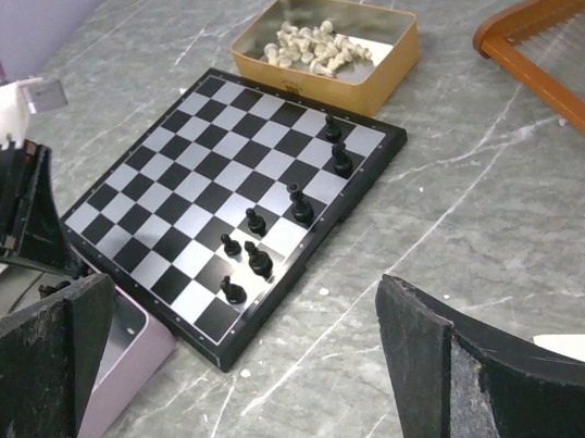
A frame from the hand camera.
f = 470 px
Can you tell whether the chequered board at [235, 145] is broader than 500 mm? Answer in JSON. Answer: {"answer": false}
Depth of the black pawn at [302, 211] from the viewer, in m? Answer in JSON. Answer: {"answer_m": 0.428}
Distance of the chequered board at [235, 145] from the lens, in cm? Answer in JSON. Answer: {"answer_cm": 51.4}
